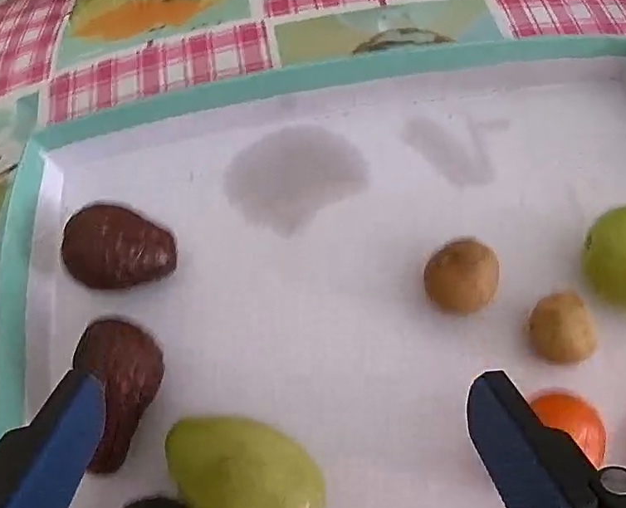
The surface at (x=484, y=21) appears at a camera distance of 22.6 cm.
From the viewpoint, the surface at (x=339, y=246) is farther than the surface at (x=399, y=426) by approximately 2.7 cm.
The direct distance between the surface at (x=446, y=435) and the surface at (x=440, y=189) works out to 9.3 cm.
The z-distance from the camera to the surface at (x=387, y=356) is 17.2 cm.
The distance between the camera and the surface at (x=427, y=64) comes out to 19.6 cm.
